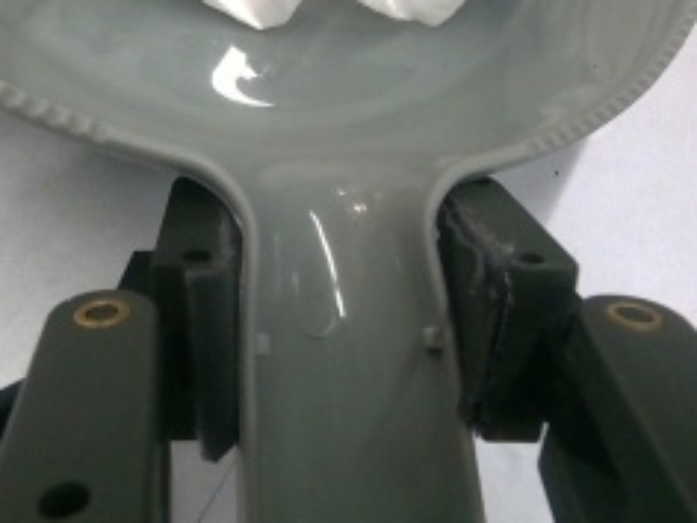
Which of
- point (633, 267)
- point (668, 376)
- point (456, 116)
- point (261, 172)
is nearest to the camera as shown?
point (668, 376)

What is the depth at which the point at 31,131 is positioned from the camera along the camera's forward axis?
112 mm

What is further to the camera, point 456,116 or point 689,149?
point 689,149

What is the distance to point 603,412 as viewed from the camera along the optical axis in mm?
71

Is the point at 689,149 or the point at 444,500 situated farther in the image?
the point at 689,149

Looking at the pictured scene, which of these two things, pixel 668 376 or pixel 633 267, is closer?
pixel 668 376

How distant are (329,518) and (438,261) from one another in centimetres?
4.0

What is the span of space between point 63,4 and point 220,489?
0.09 m

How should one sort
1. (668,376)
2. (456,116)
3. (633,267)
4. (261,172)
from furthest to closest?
(633,267)
(456,116)
(261,172)
(668,376)

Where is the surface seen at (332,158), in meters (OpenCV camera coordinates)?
(-0.003, -0.018, 0.110)

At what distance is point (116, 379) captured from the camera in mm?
65

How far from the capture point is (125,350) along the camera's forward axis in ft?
0.23

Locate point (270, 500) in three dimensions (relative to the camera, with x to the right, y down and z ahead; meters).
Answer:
(-0.010, 0.031, 0.082)

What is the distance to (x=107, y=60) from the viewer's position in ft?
0.36

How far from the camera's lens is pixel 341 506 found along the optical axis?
0.270 feet

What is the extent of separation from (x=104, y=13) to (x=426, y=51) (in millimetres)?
62

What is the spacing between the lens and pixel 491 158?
0.11 m

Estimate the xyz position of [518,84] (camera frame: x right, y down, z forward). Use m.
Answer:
(0.033, -0.035, 0.130)

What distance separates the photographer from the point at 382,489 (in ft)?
0.27

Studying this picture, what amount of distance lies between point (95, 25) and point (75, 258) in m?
0.04

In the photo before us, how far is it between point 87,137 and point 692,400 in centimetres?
8.0

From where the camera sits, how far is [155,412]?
62mm

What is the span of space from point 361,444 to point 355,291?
2.2 cm
